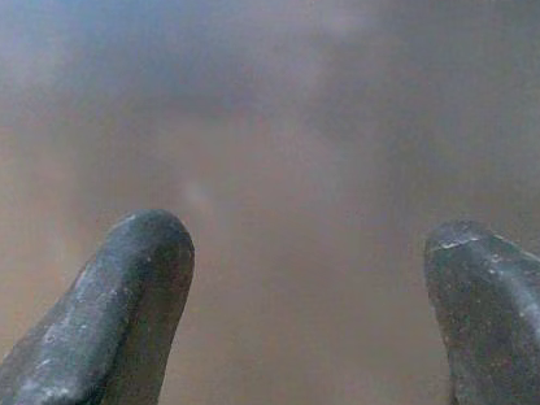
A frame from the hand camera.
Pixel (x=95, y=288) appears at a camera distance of 7 cm.
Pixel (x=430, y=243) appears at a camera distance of 10 cm.
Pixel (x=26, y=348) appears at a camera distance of 6 cm.
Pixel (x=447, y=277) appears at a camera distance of 9 cm.
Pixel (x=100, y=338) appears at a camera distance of 6 cm.
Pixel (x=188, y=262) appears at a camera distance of 10 cm.
